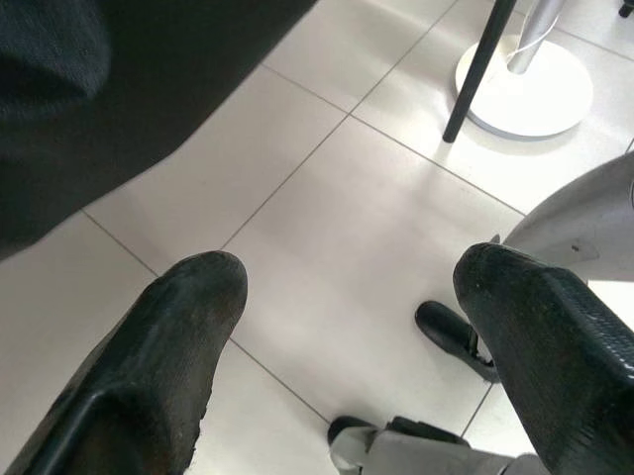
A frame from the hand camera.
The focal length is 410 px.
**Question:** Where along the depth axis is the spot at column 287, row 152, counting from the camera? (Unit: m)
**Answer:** 0.899 m.

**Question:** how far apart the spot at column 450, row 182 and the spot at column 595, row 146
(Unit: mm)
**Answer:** 322 mm.

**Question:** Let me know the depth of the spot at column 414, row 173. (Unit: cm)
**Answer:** 86.3 cm.

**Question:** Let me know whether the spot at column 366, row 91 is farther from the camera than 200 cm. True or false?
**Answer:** False.

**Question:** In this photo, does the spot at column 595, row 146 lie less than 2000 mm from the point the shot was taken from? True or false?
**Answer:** True.

